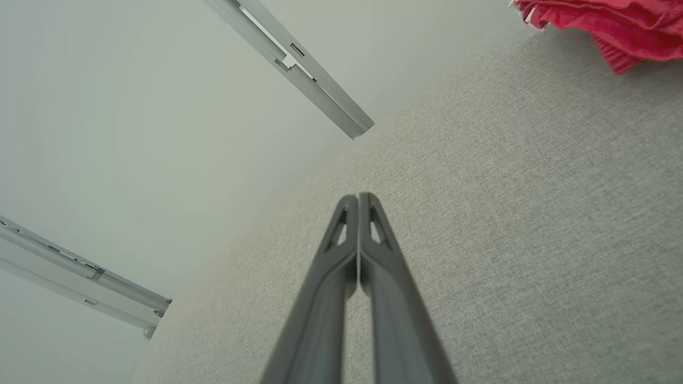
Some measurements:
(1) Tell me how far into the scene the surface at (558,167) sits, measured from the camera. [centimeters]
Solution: about 19.2 cm
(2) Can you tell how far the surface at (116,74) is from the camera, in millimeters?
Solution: about 727 mm
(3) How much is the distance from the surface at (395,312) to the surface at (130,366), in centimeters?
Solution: about 137.4 cm
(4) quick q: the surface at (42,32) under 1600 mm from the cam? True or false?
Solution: true
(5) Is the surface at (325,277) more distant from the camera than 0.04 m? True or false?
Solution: true
